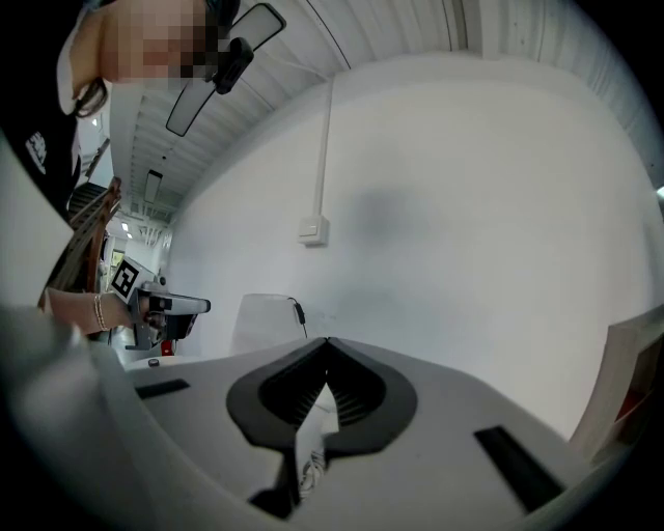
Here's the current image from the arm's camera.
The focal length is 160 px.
1. Give the depth of the spot at pixel <268, 172> relative to the camera.
A) 153.8 cm B) 78.7 cm
B) 78.7 cm
2. Give me the direct distance from the spot at pixel <466, 286> to the spot at pixel <404, 310>.
A) 29.5 cm B) 9.2 cm C) 16.5 cm D) 52.7 cm
C) 16.5 cm
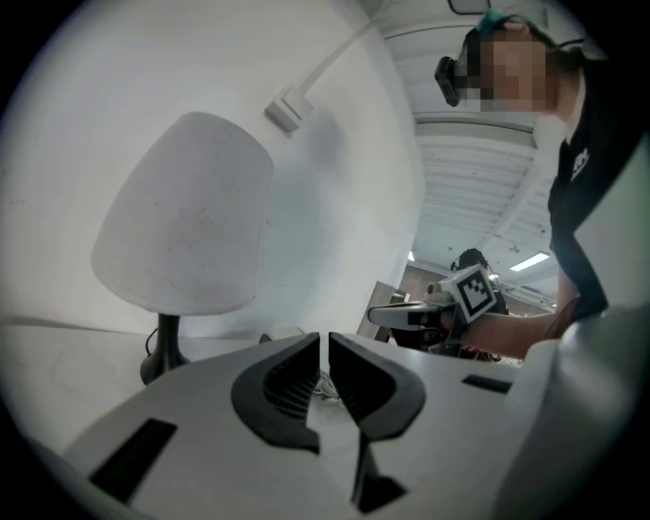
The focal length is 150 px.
3. Give the depth of the spot at pixel <281, 222> relative to the camera.
A) 55.2 cm B) 38.6 cm
B) 38.6 cm
4. Give me the direct distance from the spot at pixel <218, 254> to the spot at pixel <231, 309>.
A) 5.4 cm B) 11.5 cm C) 2.5 cm D) 24.5 cm
A) 5.4 cm
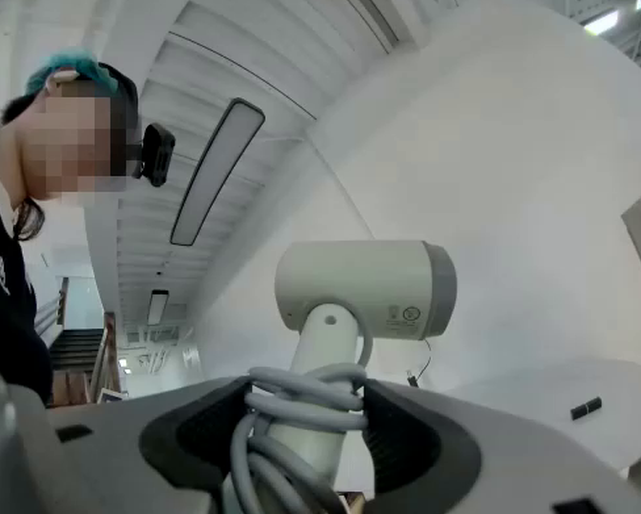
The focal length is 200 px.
5. Give the depth of the spot at pixel <184, 333> relative to the camera.
A) 539.4 cm B) 138.4 cm C) 217.8 cm D) 342.8 cm
D) 342.8 cm
6. Give me the direct distance from the spot at pixel <258, 225> to the spot at pixel <184, 333>.
A) 217.0 cm B) 330.1 cm
B) 330.1 cm
